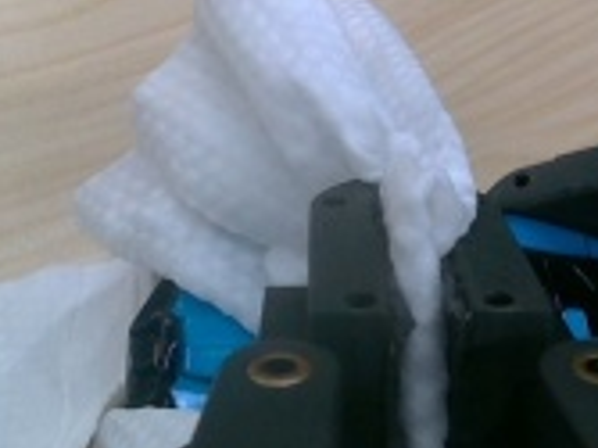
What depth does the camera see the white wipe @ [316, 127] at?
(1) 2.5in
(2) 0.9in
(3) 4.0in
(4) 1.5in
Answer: 3
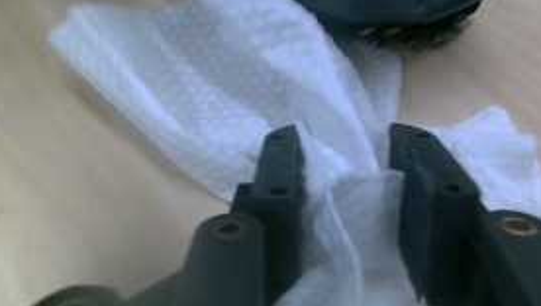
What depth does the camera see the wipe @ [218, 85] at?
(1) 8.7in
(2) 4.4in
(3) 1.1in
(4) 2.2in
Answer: 2
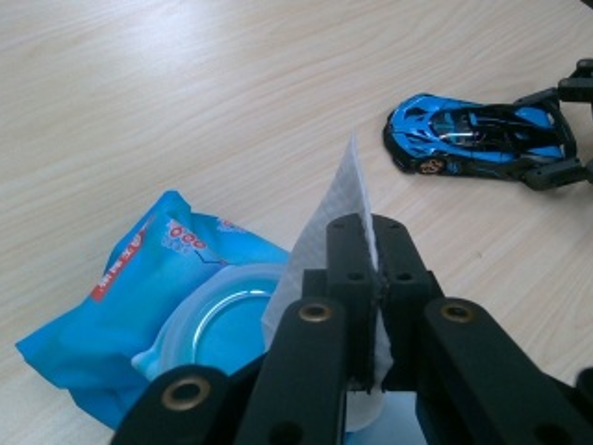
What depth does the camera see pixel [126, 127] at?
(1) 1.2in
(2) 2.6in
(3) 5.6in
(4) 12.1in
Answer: 4
